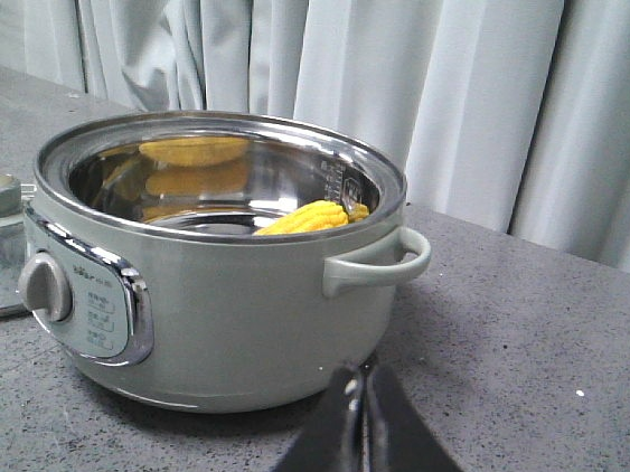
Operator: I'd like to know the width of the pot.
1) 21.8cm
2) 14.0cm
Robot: 1
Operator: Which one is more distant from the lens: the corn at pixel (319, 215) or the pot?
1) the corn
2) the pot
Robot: 1
